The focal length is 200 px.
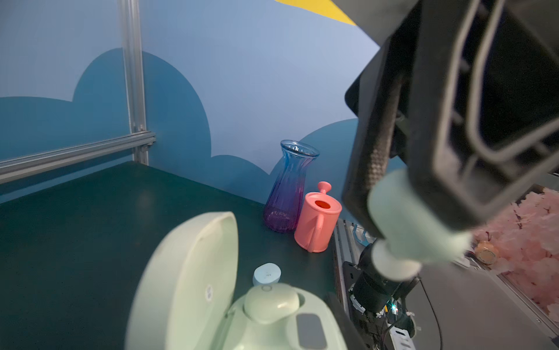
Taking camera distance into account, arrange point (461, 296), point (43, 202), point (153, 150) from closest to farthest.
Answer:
point (43, 202) → point (461, 296) → point (153, 150)

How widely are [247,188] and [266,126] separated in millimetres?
216

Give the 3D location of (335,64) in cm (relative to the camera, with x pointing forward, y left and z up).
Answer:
(51.9, -16.1, 32.3)

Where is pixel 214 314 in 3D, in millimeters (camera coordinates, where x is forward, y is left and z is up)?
(89, 27, -50)

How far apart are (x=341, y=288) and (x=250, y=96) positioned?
53.4 cm

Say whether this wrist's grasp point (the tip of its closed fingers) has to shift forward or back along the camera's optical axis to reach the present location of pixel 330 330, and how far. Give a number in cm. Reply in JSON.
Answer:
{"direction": "back", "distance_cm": 2.7}

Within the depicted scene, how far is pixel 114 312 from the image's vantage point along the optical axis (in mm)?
291

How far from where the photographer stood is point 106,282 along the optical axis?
32.5 centimetres

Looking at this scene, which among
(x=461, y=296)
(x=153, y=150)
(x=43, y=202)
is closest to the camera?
(x=43, y=202)

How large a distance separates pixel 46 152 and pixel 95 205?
14.6 cm

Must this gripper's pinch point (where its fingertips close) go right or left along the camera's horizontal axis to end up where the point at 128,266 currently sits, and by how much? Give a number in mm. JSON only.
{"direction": "left", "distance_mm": 268}

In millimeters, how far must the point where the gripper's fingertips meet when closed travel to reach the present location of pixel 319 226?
389

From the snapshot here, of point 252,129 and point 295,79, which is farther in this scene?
point 252,129

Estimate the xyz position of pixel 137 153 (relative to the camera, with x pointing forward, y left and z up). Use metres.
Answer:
(0.683, 0.479, 0.134)

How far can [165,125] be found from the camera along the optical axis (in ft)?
2.15

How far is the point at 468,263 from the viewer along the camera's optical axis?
2.127ft

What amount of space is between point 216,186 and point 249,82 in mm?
346

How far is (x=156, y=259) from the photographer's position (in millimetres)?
74

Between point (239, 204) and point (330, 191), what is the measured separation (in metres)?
0.31

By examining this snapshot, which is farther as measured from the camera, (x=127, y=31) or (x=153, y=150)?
(x=153, y=150)

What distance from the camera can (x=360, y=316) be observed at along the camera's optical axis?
15.18 inches

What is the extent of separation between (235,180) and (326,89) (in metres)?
0.40

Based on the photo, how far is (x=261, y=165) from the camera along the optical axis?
666 mm

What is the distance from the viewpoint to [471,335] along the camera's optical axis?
419 millimetres

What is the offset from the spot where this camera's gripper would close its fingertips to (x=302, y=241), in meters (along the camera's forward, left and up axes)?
(0.422, -0.075, -0.064)

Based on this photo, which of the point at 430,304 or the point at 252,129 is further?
the point at 252,129

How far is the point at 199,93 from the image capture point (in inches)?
23.52
